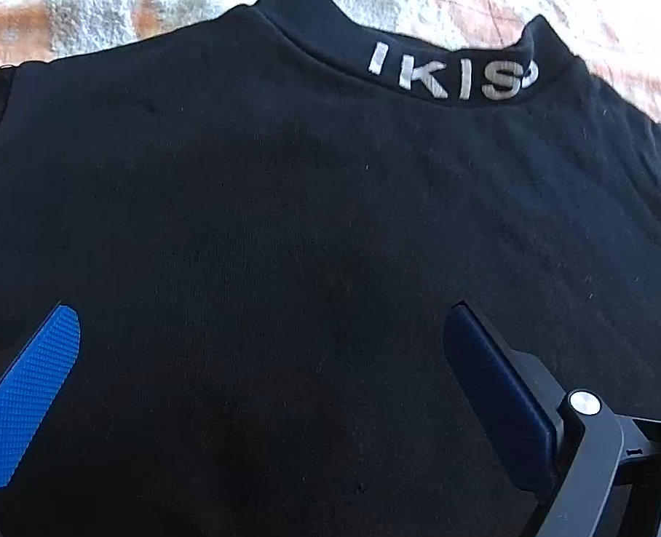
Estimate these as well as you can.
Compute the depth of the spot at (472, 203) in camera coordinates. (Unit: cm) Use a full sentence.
The range from the camera to the spot at (472, 203) is 16.2 cm.

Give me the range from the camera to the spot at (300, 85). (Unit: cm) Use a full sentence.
Measured from the camera, the spot at (300, 85) is 16.0 cm away.

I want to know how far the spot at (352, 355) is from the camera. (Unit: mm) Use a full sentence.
Along the camera's viewing axis, the spot at (352, 355) is 135 mm out.

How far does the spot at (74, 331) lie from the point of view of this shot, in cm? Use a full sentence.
Relative to the camera, the spot at (74, 331) sits at a depth of 10.0 cm.

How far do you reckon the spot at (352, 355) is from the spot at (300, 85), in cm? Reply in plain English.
Straight-line distance, the spot at (352, 355) to the spot at (300, 85): 10.0 cm.

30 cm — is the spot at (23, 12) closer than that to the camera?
Yep

